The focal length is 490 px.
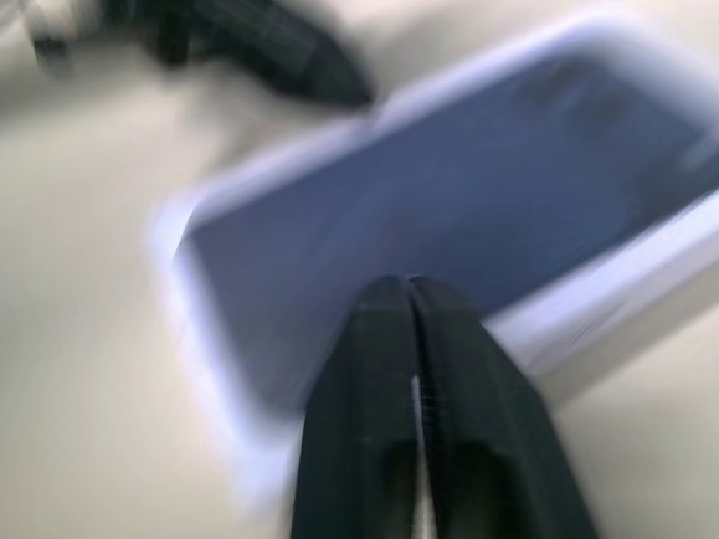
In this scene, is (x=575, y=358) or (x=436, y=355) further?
(x=575, y=358)

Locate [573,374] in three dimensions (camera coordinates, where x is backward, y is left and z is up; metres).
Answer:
(-0.124, -0.054, -0.027)

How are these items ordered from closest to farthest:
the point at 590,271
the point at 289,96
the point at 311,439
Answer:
the point at 311,439
the point at 590,271
the point at 289,96

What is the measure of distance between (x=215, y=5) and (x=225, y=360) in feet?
0.386

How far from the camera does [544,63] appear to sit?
6.94 inches

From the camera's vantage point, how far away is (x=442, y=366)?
0.218 ft

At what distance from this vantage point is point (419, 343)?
0.073 m

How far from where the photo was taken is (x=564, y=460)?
6.1 centimetres

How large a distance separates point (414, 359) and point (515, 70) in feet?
0.477

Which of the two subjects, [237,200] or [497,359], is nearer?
[497,359]

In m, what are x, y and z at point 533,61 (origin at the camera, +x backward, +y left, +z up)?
(-0.179, -0.065, 0.077)

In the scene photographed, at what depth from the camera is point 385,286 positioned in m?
0.088

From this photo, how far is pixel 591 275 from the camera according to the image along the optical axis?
12.4 cm

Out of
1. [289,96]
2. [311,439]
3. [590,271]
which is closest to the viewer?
[311,439]

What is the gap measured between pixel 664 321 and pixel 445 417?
0.097 meters

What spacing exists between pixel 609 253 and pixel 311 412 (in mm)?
93

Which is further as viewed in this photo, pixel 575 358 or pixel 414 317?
pixel 575 358

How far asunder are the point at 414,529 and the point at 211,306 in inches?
3.41

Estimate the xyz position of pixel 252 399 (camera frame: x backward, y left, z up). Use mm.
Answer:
(-115, 25, -30)

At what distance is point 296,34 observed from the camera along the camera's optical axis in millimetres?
161

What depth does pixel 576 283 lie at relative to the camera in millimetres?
120

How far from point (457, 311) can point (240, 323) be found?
6.9cm

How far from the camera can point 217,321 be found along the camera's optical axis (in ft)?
0.424
